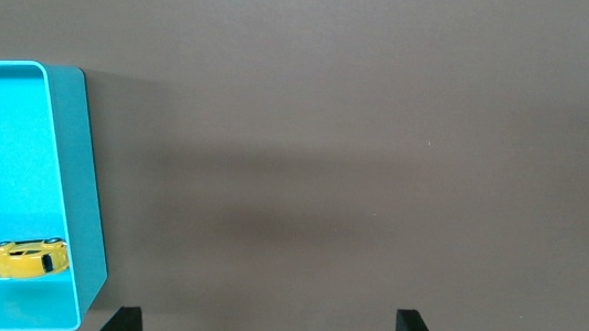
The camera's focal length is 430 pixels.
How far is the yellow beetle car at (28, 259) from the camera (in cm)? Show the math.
True span ≈ 4.9 cm
Endpoints: (27, 241), (30, 277)
Span in pixels = √((30 − 27)² + (277 − 241)²) = 36 px
Distance from the camera = focal length × true span / span in pixels = 430 × 4.9 / 36 = 58.5 cm
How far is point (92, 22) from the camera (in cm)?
52.6
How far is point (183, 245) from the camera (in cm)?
60.0
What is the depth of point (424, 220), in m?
0.596
